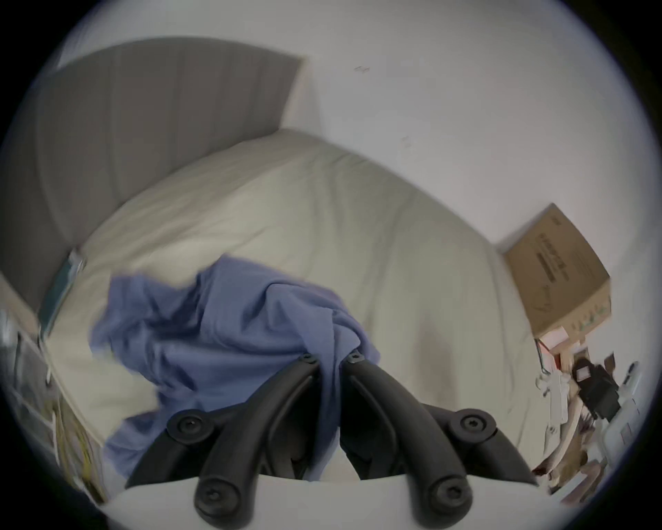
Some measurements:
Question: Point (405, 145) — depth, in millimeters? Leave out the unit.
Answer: 745

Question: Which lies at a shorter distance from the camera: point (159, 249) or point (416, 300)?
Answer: point (159, 249)

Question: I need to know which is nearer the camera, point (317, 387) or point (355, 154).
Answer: point (317, 387)

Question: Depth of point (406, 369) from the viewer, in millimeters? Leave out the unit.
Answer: 278

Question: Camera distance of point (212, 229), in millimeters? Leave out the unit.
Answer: 293

